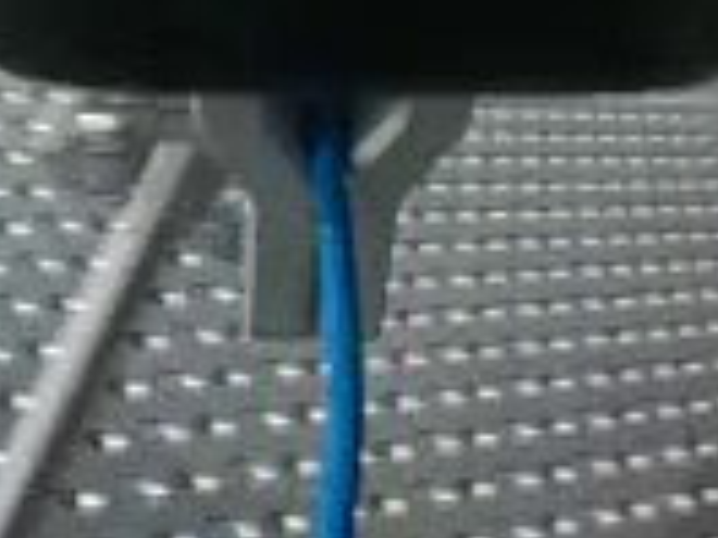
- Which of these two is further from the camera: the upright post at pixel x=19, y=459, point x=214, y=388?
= point x=214, y=388
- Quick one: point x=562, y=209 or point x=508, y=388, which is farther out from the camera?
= point x=562, y=209
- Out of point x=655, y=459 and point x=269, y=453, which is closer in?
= point x=269, y=453
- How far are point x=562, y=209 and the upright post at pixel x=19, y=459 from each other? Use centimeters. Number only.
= 32.7
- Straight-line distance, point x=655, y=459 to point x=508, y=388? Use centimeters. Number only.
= 4.0
